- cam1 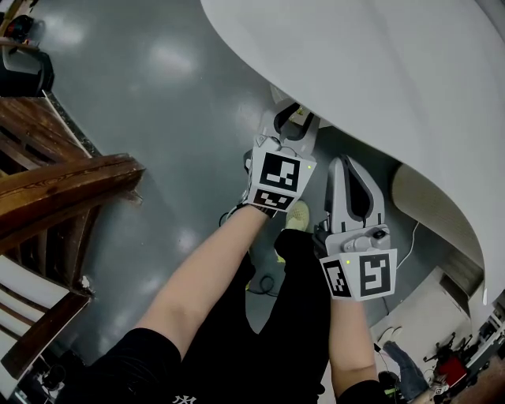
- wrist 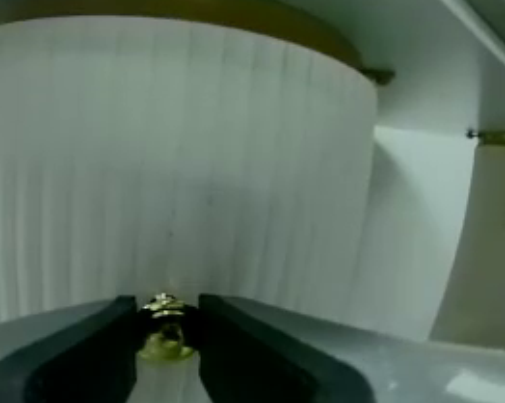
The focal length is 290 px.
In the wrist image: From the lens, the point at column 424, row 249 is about 34.8 in away.
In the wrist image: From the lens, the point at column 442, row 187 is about 33.6 in away.
